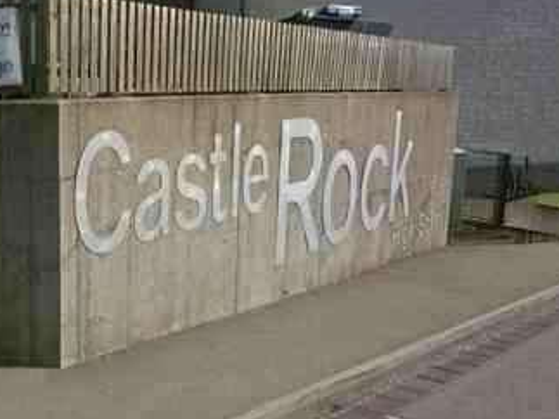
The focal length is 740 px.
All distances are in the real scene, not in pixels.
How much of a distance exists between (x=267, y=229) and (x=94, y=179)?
249 centimetres

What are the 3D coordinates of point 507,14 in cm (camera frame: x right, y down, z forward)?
(552, -474, 1880)

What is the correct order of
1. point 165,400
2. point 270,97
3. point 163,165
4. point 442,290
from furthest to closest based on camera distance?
point 442,290 → point 270,97 → point 163,165 → point 165,400

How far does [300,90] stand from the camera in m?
8.11

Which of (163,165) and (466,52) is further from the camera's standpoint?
(466,52)

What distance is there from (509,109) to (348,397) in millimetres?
15237

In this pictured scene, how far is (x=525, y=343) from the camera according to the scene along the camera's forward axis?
7534 millimetres

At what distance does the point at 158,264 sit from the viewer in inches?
251

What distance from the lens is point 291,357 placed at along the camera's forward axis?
20.2ft

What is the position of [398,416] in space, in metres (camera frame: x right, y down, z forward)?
(0.85, 1.49, 5.44)

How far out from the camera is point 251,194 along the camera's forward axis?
24.3 ft

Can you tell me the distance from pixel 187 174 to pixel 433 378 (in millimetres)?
2715

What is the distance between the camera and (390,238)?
10259 millimetres

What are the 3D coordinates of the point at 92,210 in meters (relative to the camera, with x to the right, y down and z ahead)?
(-1.46, 0.01, 5.66)

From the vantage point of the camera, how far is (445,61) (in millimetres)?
11273

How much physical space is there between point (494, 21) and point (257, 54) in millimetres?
12839

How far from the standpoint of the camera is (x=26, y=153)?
527 cm

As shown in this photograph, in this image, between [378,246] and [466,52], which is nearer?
[378,246]

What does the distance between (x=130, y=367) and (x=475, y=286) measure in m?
5.08

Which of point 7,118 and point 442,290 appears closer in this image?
point 7,118

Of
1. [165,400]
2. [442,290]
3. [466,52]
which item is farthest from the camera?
[466,52]

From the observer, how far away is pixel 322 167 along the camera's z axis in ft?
27.7

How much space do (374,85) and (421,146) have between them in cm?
159
